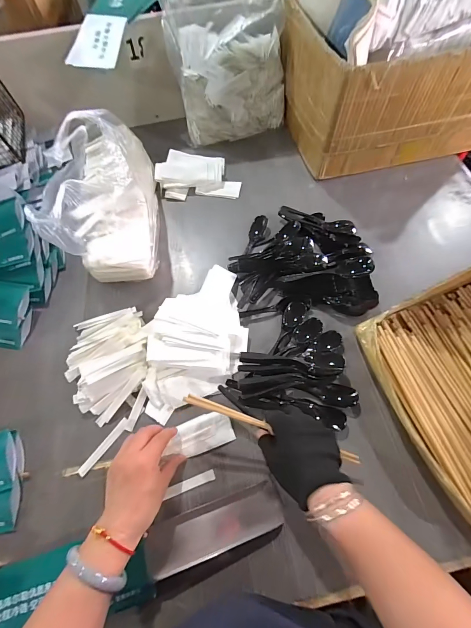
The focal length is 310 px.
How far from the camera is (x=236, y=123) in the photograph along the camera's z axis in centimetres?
70.4

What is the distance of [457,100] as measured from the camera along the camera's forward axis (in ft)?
1.868

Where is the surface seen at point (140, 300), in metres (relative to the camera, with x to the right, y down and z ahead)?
(-0.171, -0.025, 0.553)

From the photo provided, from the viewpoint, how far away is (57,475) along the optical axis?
0.431 metres

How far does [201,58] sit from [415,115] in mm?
427

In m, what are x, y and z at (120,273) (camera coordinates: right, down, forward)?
(-0.193, -0.068, 0.514)

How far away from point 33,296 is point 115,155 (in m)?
0.283

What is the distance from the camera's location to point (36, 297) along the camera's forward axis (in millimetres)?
537

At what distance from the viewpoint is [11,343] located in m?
0.526

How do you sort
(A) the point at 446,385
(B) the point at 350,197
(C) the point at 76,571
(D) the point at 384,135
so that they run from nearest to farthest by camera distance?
(C) the point at 76,571 → (A) the point at 446,385 → (D) the point at 384,135 → (B) the point at 350,197

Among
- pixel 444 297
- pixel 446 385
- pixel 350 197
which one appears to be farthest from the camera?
pixel 350 197

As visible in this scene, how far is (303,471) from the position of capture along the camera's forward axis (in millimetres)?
336

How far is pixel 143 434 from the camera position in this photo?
39.4cm

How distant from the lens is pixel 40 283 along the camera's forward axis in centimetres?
53.9

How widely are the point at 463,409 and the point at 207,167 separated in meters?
0.619

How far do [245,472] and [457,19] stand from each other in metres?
0.789

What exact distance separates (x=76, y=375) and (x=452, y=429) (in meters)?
0.535

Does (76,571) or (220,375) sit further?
(220,375)

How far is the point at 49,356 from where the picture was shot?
1.646 ft

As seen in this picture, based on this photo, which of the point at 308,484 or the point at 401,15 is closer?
the point at 308,484

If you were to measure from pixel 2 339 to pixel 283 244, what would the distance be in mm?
519

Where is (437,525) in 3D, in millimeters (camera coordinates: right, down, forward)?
(258, 269, 390)

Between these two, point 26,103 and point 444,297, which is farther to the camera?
point 26,103
